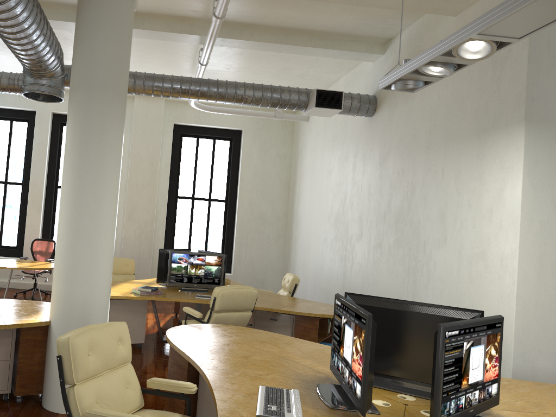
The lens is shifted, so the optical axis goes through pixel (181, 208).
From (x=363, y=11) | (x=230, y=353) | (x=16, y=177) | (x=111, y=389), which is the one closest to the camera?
(x=111, y=389)

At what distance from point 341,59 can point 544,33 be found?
357cm

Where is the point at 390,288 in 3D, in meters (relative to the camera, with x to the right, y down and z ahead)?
(2.65, 1.01, 6.12)

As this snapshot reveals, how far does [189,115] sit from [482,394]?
29.5 ft

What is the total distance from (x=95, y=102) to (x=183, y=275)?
333cm

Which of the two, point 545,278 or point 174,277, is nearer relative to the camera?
point 545,278

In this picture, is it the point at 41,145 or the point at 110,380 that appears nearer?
the point at 110,380

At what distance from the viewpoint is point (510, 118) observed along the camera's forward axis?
4.27 metres

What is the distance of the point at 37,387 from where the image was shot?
4.22m

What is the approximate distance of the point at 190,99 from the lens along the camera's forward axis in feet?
22.6

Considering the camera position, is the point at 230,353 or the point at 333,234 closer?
the point at 230,353

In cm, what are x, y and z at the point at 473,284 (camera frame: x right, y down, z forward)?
(277, 72, 456)

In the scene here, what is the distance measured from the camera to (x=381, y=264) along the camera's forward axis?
6380 mm

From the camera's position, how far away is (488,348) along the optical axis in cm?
259

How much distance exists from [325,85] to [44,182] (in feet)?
20.3

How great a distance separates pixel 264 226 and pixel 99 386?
8.55m

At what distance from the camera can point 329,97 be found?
6.68 m

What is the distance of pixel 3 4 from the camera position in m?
3.97

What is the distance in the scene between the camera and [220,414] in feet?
7.84

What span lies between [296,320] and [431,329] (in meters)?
3.01

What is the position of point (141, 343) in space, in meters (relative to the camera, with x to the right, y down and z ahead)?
(-0.53, 1.78, 6.36)

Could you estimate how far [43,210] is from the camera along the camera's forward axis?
1074 centimetres

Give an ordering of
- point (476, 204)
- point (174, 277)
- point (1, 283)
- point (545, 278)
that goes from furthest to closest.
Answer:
point (1, 283), point (174, 277), point (476, 204), point (545, 278)
